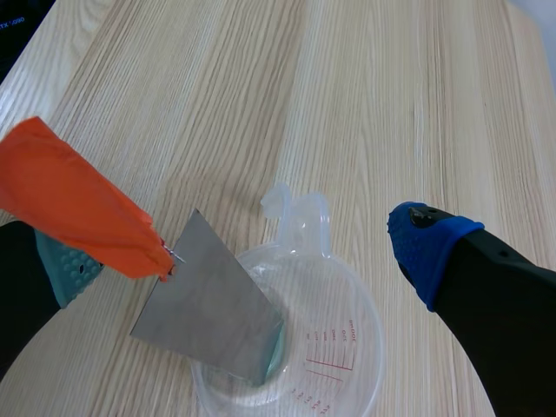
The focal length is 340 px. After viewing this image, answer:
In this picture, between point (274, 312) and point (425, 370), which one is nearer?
point (274, 312)

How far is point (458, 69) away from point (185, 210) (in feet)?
1.274

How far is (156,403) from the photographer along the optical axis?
0.202 m

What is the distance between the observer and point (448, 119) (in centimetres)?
39.0

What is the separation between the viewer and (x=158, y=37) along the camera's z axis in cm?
29.0

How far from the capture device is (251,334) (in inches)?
7.25

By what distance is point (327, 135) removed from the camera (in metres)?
0.320

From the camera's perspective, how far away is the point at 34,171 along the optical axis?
0.069 metres

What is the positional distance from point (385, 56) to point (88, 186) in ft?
1.278

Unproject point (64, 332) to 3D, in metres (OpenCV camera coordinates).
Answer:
(-0.129, 0.075, 0.198)

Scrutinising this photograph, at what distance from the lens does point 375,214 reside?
30.8 centimetres

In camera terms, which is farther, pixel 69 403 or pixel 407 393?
pixel 407 393

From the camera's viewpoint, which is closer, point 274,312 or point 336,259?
point 274,312

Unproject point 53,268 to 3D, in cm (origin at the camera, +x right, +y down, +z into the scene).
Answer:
(-5.7, 1.6, 8.4)

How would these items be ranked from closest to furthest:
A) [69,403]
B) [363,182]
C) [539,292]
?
[539,292]
[69,403]
[363,182]

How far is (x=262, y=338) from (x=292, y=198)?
0.392 ft

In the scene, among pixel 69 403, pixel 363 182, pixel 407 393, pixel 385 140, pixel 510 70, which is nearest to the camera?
pixel 69 403

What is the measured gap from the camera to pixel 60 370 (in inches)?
7.54

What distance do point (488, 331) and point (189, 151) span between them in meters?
0.236

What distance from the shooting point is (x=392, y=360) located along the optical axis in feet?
0.869

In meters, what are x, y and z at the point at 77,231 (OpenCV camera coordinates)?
(-0.046, 0.006, 0.075)

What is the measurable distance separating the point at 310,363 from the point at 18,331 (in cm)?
19.1

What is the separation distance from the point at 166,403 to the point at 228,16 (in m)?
0.327
